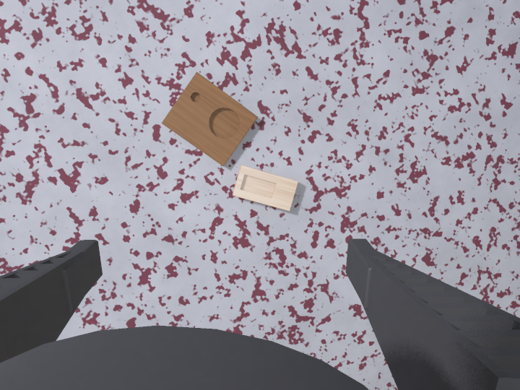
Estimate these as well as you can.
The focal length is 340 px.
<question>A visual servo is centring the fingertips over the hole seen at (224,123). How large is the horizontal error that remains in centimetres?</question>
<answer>7.3 cm</answer>
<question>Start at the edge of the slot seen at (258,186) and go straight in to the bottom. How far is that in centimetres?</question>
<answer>0.4 cm</answer>
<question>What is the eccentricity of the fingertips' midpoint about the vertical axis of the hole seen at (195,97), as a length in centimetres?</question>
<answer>10.2 cm</answer>
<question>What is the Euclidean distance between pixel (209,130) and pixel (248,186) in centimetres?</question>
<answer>7.0 cm</answer>
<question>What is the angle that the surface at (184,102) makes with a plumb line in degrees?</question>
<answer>90°</answer>
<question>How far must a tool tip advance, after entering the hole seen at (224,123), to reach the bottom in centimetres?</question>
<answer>0.4 cm</answer>
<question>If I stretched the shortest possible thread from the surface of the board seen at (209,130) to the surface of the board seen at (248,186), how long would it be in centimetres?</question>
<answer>1.4 cm</answer>
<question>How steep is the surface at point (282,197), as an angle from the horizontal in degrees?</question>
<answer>0°</answer>
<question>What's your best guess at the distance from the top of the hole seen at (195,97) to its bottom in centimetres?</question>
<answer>0.4 cm</answer>
